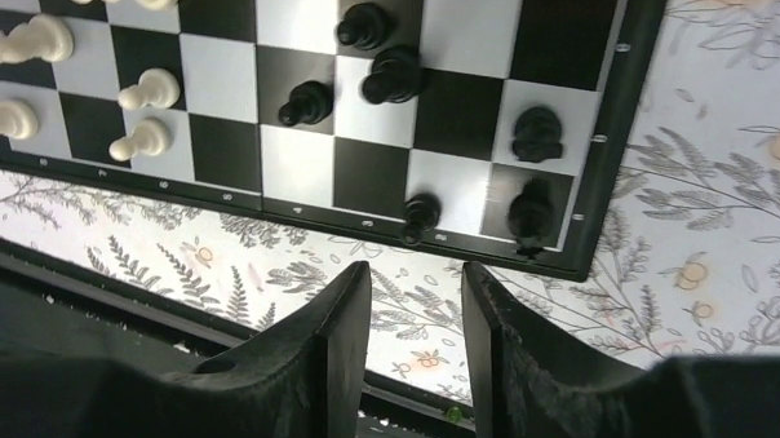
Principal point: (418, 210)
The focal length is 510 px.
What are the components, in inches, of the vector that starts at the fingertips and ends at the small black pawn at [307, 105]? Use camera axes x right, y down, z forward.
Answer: -1.5, -2.3, 1.5
